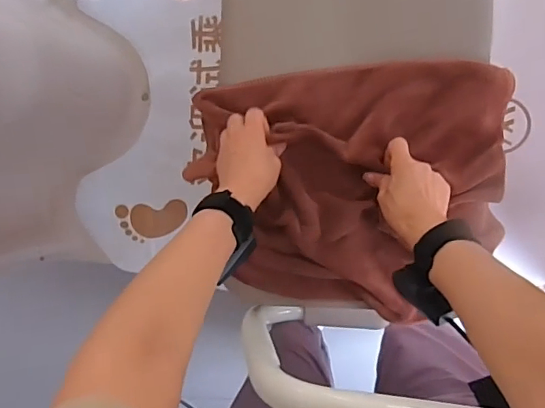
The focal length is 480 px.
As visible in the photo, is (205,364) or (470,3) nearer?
(470,3)

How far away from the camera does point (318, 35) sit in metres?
0.577

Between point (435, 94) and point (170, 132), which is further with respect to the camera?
point (170, 132)

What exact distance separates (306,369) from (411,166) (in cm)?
39.7

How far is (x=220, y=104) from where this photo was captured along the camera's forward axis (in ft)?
1.945

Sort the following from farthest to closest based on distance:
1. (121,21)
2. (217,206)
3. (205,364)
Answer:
(121,21) → (205,364) → (217,206)

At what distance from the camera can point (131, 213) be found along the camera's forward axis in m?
1.029

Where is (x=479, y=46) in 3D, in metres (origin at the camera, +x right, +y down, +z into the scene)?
(0.248, -0.188, 0.576)

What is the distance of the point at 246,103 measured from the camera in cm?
58.7

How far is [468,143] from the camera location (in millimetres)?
580

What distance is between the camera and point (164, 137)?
1.031 metres

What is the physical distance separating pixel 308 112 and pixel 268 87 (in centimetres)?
5.8

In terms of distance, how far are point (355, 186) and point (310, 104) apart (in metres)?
0.113

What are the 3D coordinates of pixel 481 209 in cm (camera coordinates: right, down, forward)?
(25.6, 0.7, 59.0)

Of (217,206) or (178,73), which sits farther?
(178,73)

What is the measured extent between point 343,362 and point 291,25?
2.731 feet

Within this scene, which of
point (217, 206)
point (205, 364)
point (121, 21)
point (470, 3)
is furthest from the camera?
point (121, 21)

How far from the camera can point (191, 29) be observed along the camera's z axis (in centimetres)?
100.2

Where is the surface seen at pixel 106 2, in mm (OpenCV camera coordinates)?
(-347, -422, 1010)

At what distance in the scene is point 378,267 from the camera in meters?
0.582

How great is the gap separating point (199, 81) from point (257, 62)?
17.29 inches

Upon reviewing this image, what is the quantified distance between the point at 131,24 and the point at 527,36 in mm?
826

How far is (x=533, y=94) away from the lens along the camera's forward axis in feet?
3.351
